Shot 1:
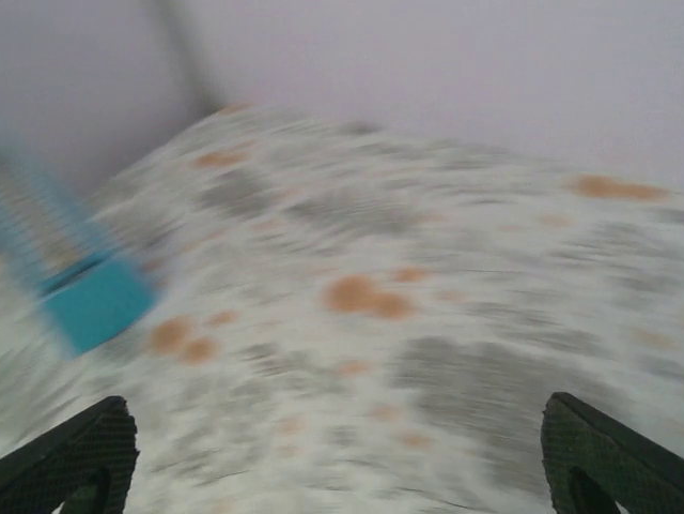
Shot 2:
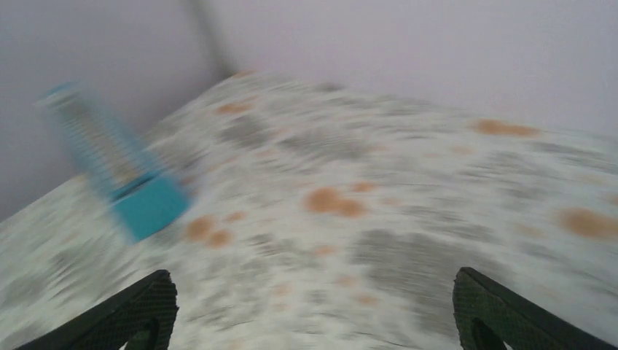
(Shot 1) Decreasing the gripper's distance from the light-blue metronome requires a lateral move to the left.
